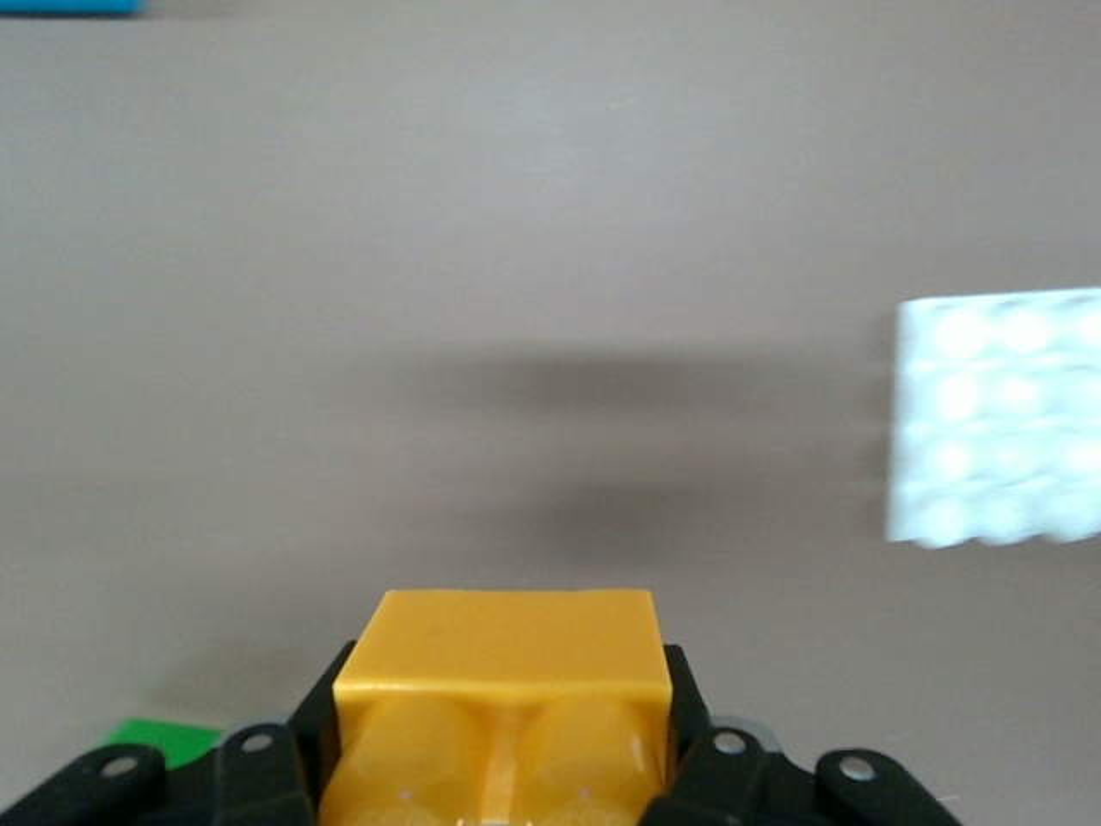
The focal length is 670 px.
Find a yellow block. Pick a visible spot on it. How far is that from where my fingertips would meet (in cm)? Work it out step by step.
Where the fingertips would meet: pixel (514, 672), depth ~ 16.4 cm
Yellow block: pixel (494, 706), depth ~ 12.2 cm
Forward = object depth - fingertip depth = 12.2 - 16.4 = -4.2 cm
Right of the fingertips ~ -0.1 cm
Down from the fingertips ~ -1.0 cm
Straight-line distance = sqrt(forward**2 + right**2 + down**2) = sqrt((-4.2)**2 + (-0.1)**2 + (-1.0)**2) = 4.3 cm
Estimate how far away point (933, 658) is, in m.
0.374
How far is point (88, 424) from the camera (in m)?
0.359
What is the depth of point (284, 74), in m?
0.308
